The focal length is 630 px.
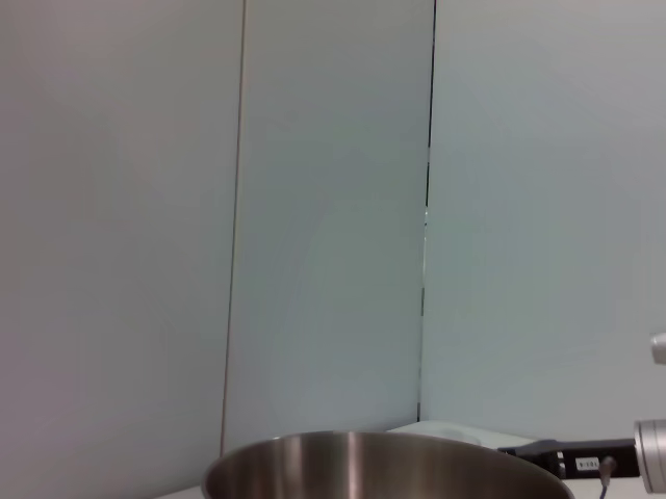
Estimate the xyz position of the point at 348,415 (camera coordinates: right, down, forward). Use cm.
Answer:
(2.9, 21.2, 82.5)

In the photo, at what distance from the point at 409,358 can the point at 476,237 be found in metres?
0.203

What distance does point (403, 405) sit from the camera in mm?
926

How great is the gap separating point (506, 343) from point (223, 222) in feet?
1.478

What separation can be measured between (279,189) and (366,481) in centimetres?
36.1

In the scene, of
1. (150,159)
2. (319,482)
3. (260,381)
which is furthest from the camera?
(260,381)

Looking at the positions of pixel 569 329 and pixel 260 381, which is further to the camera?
pixel 569 329

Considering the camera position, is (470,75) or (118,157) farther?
(470,75)

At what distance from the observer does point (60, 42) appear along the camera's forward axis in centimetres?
52.0

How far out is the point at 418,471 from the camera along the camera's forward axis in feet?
1.544

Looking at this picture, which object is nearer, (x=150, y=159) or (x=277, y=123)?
(x=150, y=159)

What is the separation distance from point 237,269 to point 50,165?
0.734 feet

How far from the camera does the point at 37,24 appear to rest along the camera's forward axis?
0.505 metres

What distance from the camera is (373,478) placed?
474 millimetres

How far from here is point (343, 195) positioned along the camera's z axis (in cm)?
82.0

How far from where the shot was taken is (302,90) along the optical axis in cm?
75.9

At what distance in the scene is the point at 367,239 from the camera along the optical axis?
2.823 feet

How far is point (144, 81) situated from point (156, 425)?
1.048 ft

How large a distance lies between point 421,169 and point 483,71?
168 millimetres

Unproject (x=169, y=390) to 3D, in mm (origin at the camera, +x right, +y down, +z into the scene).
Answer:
(-150, 132, 607)

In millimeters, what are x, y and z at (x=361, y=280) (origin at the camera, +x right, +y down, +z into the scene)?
(48, 38, 849)

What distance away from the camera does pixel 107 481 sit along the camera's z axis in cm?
56.0

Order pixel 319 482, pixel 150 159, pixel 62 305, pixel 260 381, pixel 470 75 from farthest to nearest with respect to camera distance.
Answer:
pixel 470 75 > pixel 260 381 > pixel 150 159 > pixel 62 305 > pixel 319 482
